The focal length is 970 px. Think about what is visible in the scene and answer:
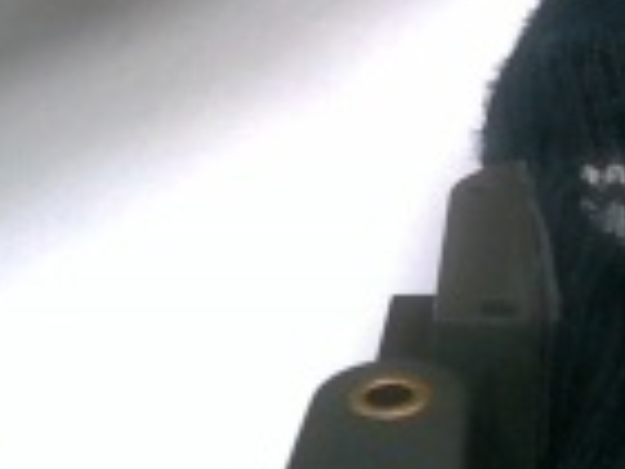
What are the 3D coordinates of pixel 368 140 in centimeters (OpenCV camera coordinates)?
(1.0, -1.6, 17.2)

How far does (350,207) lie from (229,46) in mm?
52

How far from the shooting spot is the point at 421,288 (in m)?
0.149

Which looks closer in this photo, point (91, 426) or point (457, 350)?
point (457, 350)

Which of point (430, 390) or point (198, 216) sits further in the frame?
point (198, 216)

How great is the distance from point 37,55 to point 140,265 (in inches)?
2.59

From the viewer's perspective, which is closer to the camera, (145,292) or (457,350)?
(457,350)

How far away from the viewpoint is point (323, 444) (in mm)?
68

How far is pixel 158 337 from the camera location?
153 millimetres

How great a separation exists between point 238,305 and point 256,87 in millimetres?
51

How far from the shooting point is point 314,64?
189mm

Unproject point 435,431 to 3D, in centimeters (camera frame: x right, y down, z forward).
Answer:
(0.9, 1.4, 6.8)

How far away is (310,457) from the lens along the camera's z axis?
0.220 feet

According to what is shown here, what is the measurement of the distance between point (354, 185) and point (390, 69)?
0.098ft

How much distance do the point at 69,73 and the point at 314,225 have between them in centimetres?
6.8

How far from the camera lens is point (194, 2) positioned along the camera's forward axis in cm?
21.0

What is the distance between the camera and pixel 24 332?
159 millimetres

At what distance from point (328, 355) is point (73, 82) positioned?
8.6 centimetres

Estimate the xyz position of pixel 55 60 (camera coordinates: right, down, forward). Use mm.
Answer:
(-49, -34, 205)

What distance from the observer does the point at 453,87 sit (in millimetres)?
177

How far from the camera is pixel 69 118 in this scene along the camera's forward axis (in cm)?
19.2
